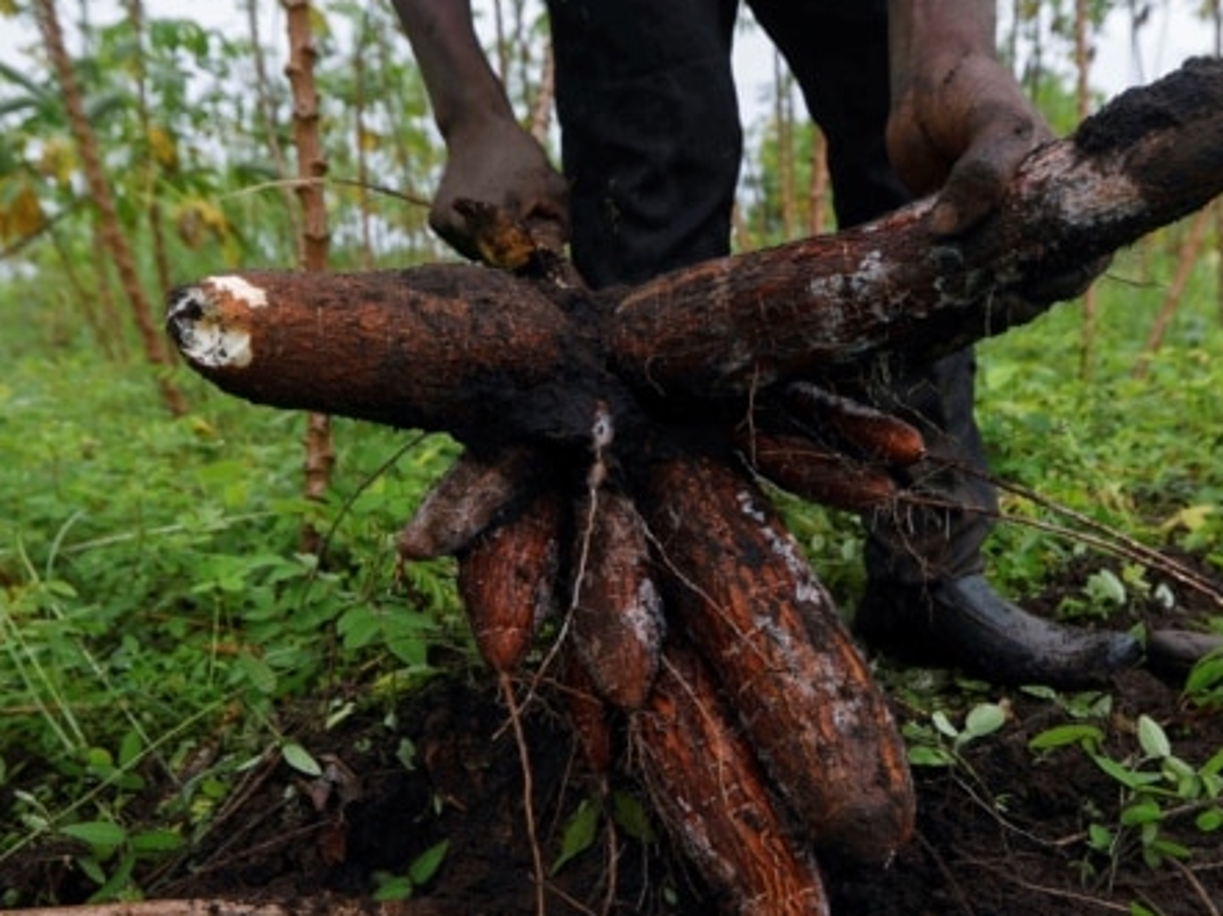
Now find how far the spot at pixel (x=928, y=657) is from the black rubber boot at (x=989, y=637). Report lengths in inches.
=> 2.5 in
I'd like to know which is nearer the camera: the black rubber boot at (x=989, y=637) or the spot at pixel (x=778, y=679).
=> The spot at pixel (x=778, y=679)
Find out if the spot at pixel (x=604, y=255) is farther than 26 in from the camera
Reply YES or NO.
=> YES
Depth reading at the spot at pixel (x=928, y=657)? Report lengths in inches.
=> 37.0 in
